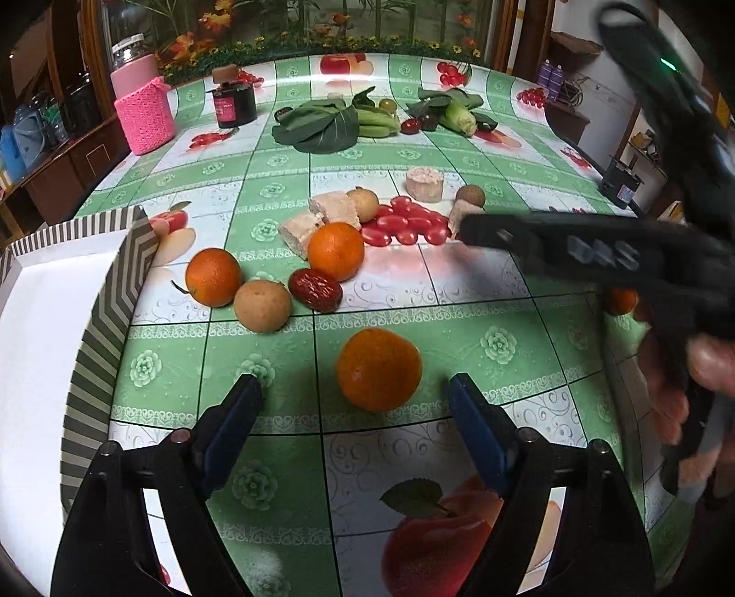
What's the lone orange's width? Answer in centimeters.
The lone orange is roughly 3.3 cm across.
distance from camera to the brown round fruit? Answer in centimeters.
The brown round fruit sits 12.1 cm from the camera.
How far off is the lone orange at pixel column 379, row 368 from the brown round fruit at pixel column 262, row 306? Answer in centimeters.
Taking depth into account, the brown round fruit and the lone orange are 5.8 cm apart.
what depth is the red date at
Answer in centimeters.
From the lens, the red date is about 13.3 cm away.
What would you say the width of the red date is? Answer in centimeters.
The physical width of the red date comes out to 1.8 cm.
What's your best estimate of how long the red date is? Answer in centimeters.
Tip to tip, the red date measures about 2.8 cm.
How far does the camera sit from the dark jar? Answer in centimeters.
From the viewpoint of this photo, the dark jar is 27.3 cm away.
